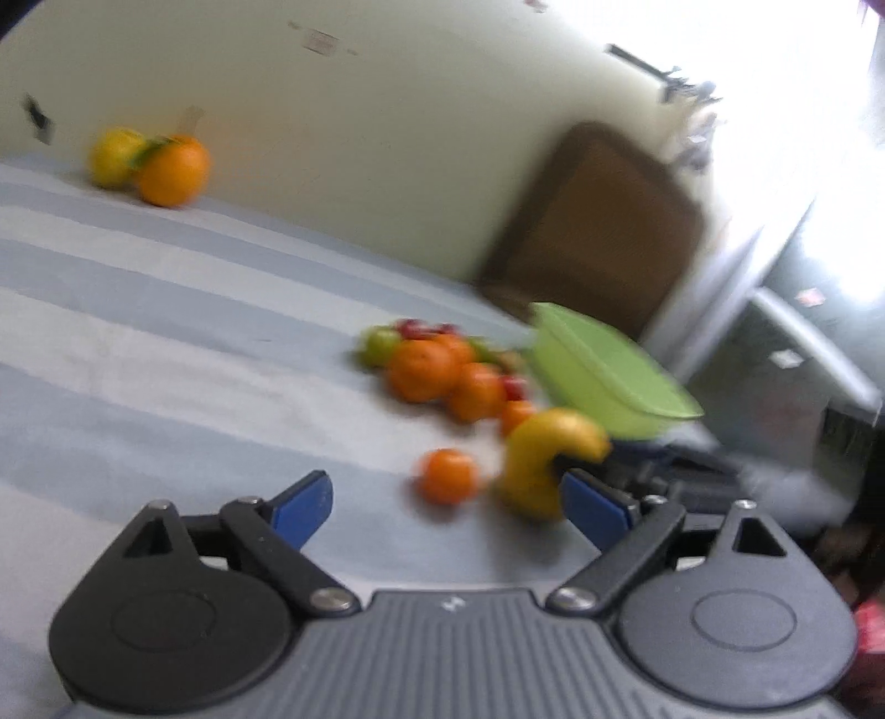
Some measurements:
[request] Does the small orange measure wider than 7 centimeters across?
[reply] No.
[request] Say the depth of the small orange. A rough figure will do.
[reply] About 20 centimeters.
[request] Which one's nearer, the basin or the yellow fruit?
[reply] The yellow fruit.
